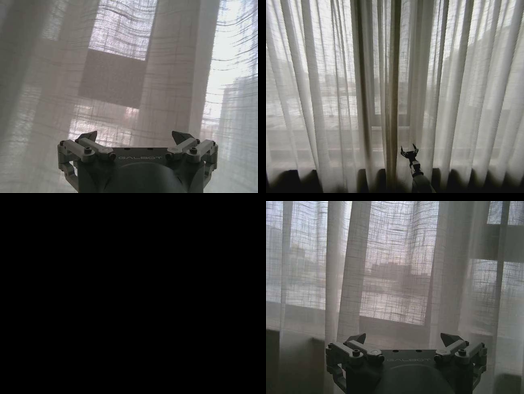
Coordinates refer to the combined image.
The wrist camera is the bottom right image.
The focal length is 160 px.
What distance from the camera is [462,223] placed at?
50.2 cm

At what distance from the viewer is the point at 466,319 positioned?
1.616 feet

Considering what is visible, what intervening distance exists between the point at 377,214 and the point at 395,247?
0.364ft

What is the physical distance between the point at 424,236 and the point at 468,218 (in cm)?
16.8

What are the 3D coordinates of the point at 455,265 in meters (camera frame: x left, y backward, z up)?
(-0.191, -0.508, 0.110)

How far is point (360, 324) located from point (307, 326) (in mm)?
260

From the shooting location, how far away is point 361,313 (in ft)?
1.588

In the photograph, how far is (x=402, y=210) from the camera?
49.2 cm

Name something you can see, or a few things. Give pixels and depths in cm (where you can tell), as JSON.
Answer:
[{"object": "curtains", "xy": [399, 269], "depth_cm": 49.6}, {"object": "dark window frame bar", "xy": [503, 253]}]

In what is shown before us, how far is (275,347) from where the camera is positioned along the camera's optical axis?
23.37 inches

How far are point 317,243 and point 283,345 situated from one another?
15.64 inches

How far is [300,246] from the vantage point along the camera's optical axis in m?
0.566

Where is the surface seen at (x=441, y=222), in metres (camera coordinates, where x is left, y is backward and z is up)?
(-0.128, -0.439, 0.216)

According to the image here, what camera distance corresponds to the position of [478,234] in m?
0.472

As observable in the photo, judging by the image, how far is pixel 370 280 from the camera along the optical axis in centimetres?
48.6
